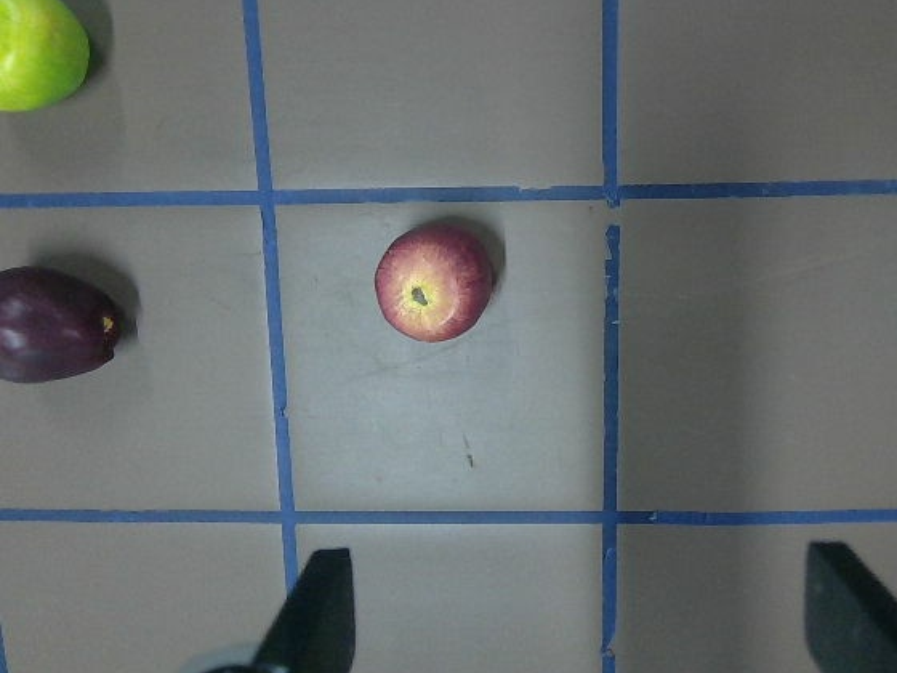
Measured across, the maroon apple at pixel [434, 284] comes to 7.4 centimetres.
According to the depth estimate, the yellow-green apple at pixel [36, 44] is 44.6 centimetres from the camera.
